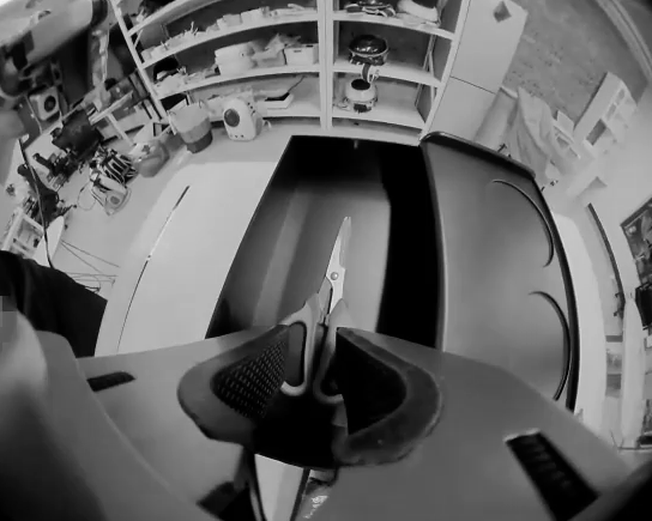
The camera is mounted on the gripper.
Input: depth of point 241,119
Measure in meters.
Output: Approximately 1.28 m.
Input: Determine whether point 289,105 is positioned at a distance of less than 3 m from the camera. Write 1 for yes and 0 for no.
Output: 1
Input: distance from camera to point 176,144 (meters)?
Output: I'd estimate 1.48 m.
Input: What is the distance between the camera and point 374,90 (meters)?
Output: Its depth is about 1.28 m.
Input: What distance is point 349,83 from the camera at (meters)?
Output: About 1.25 m.
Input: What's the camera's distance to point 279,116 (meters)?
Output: Depth: 1.61 m.
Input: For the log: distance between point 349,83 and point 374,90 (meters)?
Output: Looks like 0.25 m.
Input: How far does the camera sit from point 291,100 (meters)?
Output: Somewhere near 1.42 m.
